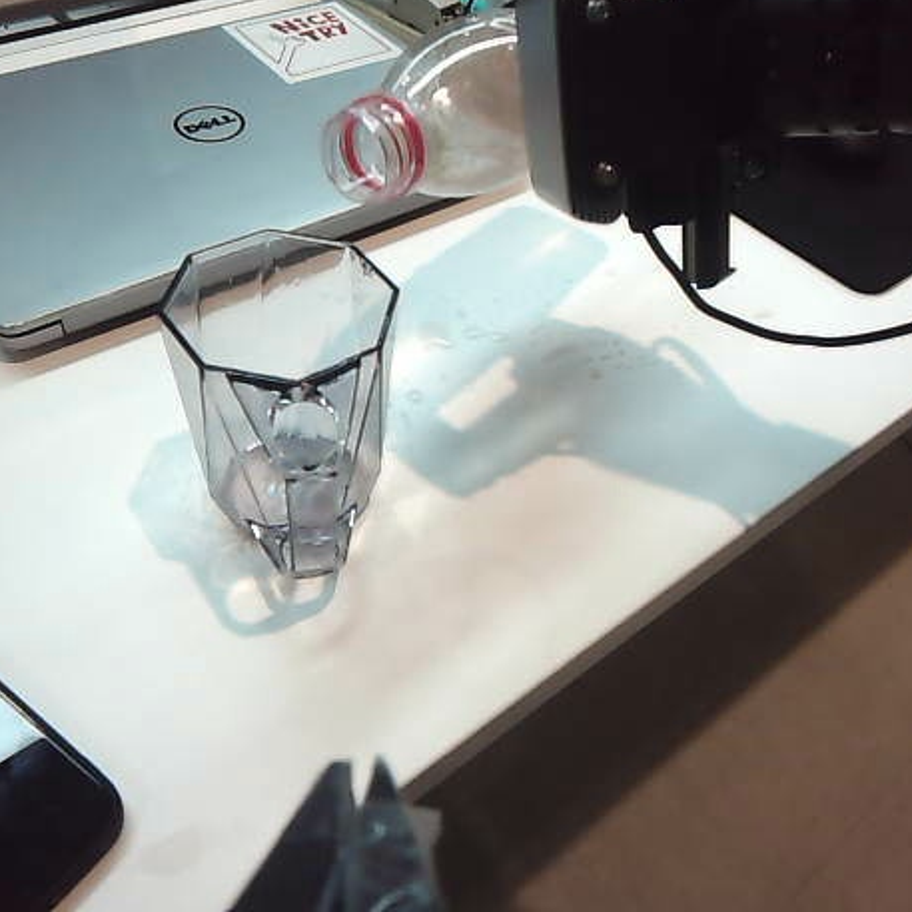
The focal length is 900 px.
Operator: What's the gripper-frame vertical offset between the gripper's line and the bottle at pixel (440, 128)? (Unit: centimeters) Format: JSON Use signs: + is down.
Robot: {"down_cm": -2.3}
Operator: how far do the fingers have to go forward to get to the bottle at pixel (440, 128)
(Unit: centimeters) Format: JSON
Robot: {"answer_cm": 24.8}
